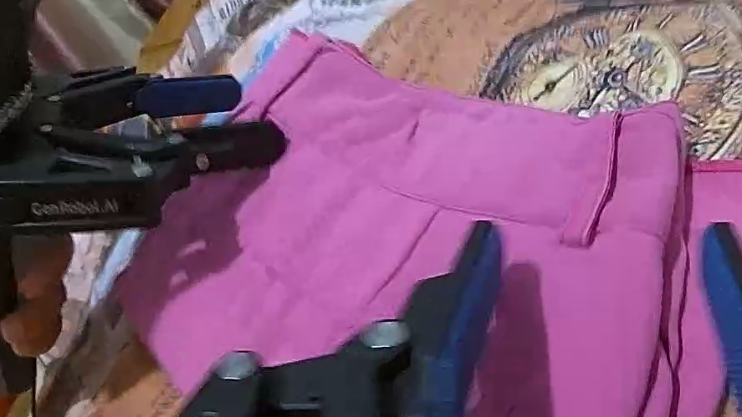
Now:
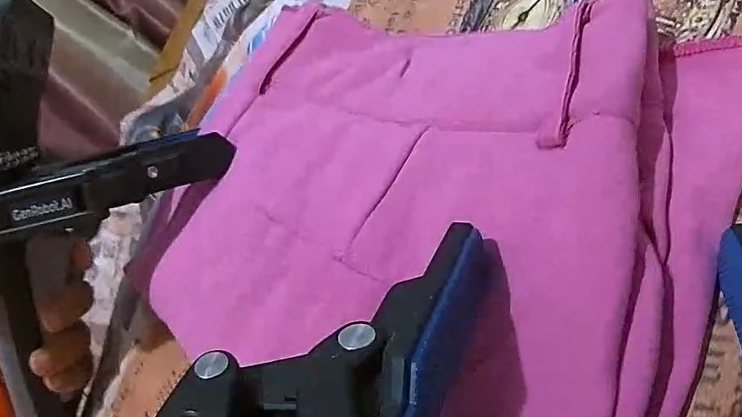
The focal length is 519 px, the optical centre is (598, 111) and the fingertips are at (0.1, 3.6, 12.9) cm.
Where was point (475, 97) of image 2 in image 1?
[495, 179]
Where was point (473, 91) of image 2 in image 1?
[492, 172]
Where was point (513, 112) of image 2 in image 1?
[536, 204]
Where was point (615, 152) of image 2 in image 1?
[641, 266]
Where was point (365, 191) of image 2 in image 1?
[373, 267]
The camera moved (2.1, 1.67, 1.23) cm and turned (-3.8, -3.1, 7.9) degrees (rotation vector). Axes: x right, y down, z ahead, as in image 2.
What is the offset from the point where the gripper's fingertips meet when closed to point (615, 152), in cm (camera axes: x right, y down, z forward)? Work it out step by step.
Match in image 1: (641, 266)
Lens distortion: small
Without the rotation = (641, 266) rotated by (3.8, 3.1, -7.9) degrees = (687, 221)
Shift in x = 687 − 615 = 72 px
Pixels from centre = 687 − 598 = 89 px
Depth = (focal length × move right − pixels from centre × move ahead) / shift = (519 × 2.1 − 89 × 1.23) / 72 = (1089.9 − 109.47) / 72 = 980.43 / 72 = 13.6 cm
Right of the camera = (x − centre x) × depth / focal length = (615 − 598) × 13.6 / 519 = 0.4 cm
Down from the camera = (y − centre y) × depth / focal length = (152 − 111) × 13.6 / 519 = 1.1 cm
From the fingertips = (right, down, depth) − fingertips = (0.4, 1.1, 13.6) − (0.1, 3.6, 12.9) = (0.3, -2.5, 0.7) cm
Between the fingers? no
